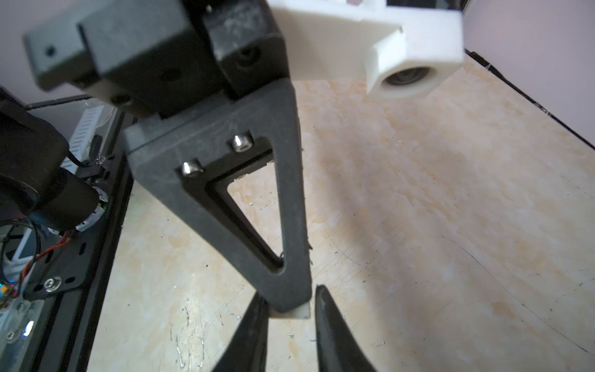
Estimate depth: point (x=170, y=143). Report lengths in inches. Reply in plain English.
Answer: Seen from the camera, point (x=170, y=143) lies at a depth of 2.9 inches.
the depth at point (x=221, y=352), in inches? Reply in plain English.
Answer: In camera coordinates, point (x=221, y=352) has a depth of 8.3 inches.
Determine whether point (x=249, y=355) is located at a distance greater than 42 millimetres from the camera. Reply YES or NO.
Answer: YES
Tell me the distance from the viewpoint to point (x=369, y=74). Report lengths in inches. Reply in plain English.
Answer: Measured from the camera, point (x=369, y=74) is 3.8 inches away.
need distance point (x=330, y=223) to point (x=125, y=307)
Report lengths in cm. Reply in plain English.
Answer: A string stretched from point (x=330, y=223) to point (x=125, y=307) would measure 25.8 centimetres.
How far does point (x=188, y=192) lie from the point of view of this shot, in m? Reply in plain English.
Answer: From the viewpoint of this photo, point (x=188, y=192) is 0.079 metres away.
